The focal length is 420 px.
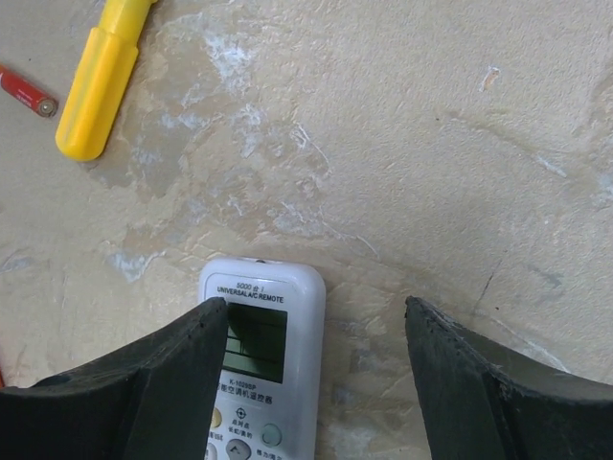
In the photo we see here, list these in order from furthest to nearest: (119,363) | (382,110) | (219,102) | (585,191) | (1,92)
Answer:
(1,92) → (219,102) → (382,110) → (585,191) → (119,363)

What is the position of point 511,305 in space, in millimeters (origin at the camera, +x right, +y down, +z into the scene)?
(72, 26, 141)

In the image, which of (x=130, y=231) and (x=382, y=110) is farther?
(x=130, y=231)

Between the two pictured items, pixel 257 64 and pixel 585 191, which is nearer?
pixel 585 191

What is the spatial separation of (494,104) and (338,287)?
0.285 feet

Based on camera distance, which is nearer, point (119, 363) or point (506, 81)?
point (119, 363)

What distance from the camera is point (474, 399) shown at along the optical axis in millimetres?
81

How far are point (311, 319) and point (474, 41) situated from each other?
0.376 ft

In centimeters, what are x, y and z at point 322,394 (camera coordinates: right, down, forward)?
(0.6, 6.5, 16.2)

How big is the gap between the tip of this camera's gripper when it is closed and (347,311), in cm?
1.7

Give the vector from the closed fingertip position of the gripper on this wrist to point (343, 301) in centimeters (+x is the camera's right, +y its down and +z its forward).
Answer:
(1.0, -0.1, 1.2)

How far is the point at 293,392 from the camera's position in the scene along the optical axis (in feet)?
0.479

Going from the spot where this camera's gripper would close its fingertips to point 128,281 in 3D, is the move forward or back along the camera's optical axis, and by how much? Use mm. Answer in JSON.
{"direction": "forward", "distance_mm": 44}

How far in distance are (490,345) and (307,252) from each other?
8.3 cm

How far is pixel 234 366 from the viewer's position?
0.152m

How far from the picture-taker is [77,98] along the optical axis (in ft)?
0.594

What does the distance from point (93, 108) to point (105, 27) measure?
0.034m

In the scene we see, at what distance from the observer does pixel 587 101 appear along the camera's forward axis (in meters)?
0.135

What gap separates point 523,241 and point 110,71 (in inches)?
7.01

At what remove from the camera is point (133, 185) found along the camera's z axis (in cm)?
19.1

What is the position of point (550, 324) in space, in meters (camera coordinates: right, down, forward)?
(0.083, 0.032, 0.137)

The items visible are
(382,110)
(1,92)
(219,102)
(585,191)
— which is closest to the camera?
(585,191)

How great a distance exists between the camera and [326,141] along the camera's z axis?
0.163 m

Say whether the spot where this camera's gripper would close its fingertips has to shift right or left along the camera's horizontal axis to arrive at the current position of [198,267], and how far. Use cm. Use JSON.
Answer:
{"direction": "left", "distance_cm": 5.0}

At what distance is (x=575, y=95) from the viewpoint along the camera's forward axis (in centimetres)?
13.6

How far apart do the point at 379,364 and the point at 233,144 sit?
106 mm

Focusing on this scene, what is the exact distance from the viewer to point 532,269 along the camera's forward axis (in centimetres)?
13.9
